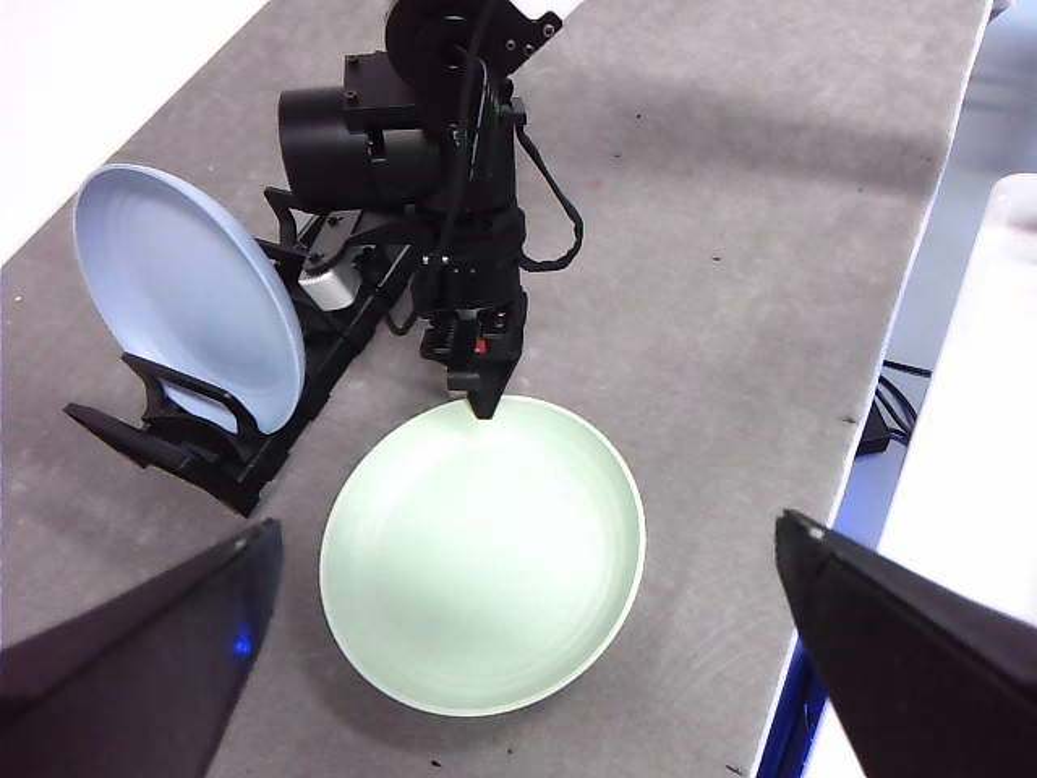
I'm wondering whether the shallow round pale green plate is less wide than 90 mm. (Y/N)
N.

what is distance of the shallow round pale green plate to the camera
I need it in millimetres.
The depth is 461 mm.

